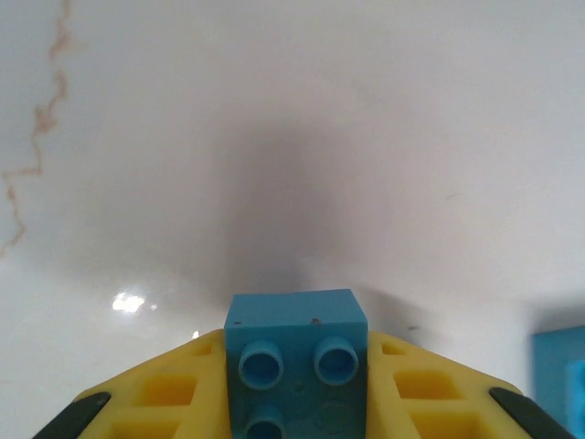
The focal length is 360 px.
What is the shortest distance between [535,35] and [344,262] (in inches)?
3.85

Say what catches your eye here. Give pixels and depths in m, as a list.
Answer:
- light blue lego [295,357]: 0.077 m

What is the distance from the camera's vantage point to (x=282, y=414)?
0.079 metres

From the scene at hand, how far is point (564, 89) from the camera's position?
121 mm

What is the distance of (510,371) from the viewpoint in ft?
0.441

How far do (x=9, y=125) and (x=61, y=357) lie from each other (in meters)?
0.075

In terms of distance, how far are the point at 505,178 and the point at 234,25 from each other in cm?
10.3

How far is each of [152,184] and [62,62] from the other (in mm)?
43

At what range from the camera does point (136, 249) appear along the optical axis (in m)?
0.115

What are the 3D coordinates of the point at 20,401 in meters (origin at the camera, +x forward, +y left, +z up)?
(0.119, 0.091, -0.061)

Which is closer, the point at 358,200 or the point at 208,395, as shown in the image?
the point at 208,395

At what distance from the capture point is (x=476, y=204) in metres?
0.124

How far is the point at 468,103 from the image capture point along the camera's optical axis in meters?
0.118

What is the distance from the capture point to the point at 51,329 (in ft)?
0.381

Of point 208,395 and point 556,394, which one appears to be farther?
point 556,394

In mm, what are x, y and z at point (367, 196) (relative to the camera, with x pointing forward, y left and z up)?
(120, -25, 8)

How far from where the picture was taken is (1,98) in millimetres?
105
